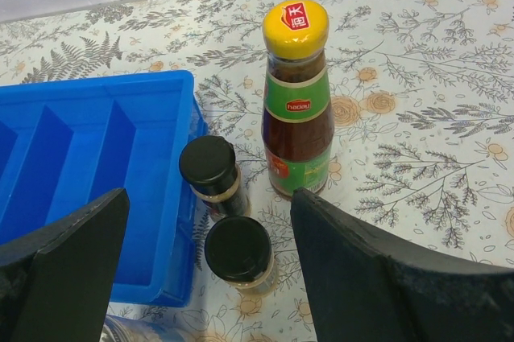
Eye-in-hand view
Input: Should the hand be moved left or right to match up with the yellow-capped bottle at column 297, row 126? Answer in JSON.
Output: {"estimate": "right"}
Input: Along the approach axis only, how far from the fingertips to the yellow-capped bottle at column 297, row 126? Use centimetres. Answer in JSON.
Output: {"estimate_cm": 7.4}
